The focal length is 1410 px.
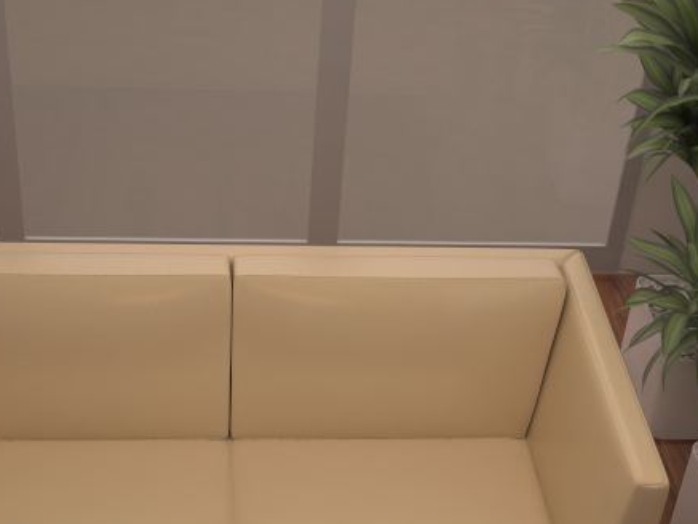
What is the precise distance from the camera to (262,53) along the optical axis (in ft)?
14.1

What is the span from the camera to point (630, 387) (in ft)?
10.2

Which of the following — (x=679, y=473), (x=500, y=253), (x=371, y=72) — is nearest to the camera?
(x=500, y=253)

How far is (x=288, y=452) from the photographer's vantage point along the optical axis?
3.44m

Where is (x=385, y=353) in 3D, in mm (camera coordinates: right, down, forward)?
(88, 221, 3379)

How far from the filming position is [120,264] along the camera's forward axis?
10.8 ft

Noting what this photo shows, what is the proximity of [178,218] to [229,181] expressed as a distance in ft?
0.71

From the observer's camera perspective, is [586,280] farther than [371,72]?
No

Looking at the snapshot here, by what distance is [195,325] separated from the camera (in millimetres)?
3319

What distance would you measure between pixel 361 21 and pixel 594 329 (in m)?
1.42

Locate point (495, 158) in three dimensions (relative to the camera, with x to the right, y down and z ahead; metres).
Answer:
(0.47, -0.33, 4.58)

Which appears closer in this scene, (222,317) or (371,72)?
(222,317)

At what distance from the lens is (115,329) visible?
10.8 ft

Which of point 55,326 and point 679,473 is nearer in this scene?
point 55,326

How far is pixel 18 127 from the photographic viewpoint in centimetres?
437

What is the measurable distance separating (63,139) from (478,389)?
1683mm

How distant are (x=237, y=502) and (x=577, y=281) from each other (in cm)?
98

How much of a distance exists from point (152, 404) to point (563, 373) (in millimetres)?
990

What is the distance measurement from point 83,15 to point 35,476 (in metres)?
1.51

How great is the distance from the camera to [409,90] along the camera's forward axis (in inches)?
174

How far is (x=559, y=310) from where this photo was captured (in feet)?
11.2

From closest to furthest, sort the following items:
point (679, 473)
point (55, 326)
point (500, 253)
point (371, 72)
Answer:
point (55, 326)
point (500, 253)
point (679, 473)
point (371, 72)

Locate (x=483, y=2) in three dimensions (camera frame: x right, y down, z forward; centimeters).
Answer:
(40, -77, 426)
